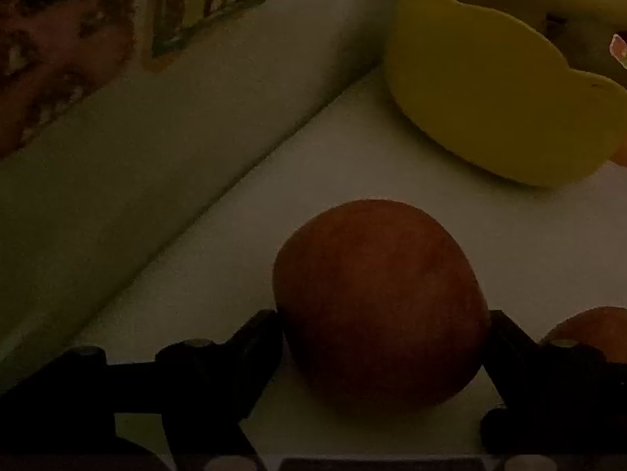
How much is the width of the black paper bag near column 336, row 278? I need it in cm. Not in the image.
